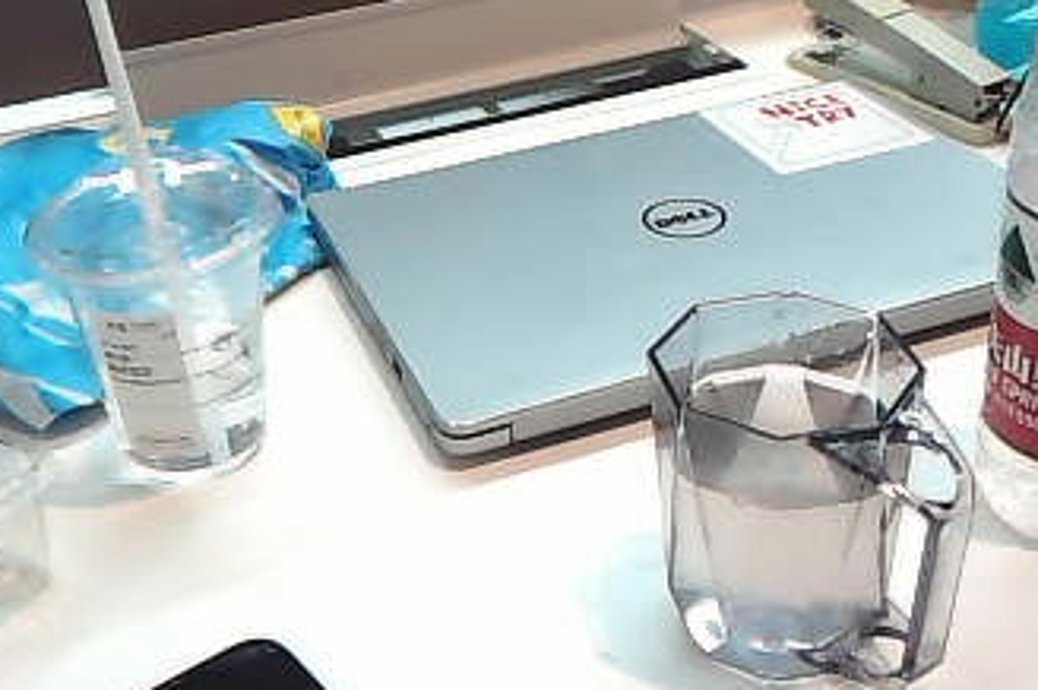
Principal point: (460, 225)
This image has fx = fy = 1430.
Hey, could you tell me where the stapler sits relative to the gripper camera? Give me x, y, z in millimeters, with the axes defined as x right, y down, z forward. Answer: (245, -105, 839)
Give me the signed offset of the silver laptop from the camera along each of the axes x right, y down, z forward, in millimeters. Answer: (24, 26, 649)
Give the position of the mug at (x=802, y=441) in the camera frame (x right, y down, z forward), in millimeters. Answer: (96, 61, 403)
